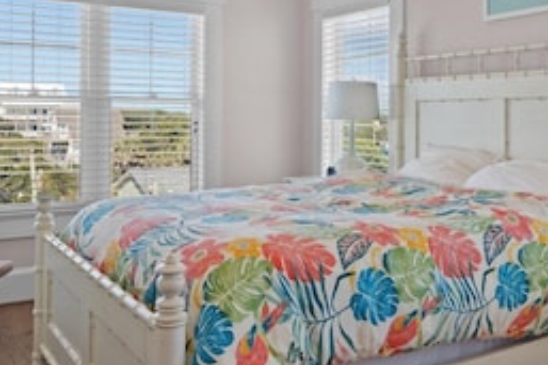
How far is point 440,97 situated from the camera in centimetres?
400

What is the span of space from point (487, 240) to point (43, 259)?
2.01m

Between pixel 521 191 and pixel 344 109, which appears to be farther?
pixel 344 109

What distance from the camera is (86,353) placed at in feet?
8.23

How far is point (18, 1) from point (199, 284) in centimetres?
332

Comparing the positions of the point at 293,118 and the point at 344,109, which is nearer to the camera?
the point at 344,109

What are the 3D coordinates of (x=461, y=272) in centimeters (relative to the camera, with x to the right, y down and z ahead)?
(68, 31, 230)

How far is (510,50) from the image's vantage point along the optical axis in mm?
3588

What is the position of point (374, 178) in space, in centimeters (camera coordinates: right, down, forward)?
(59, -3, 369)

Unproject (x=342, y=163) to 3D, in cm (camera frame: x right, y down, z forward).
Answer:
(50, -15, 458)

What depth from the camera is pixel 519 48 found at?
11.6 feet

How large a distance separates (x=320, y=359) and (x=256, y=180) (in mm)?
3462

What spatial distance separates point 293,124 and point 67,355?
317 cm

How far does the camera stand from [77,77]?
467cm

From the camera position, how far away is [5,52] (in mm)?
4432

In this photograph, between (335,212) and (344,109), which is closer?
(335,212)

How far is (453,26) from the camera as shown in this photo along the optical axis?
13.1 feet

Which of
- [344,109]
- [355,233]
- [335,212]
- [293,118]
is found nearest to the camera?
[355,233]

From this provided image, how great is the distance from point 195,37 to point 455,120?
2241 millimetres

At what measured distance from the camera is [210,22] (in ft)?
16.6

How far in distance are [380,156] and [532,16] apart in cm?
160

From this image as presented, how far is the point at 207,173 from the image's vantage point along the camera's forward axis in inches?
203

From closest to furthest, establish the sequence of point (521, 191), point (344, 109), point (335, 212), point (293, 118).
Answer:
point (335, 212) < point (521, 191) < point (344, 109) < point (293, 118)
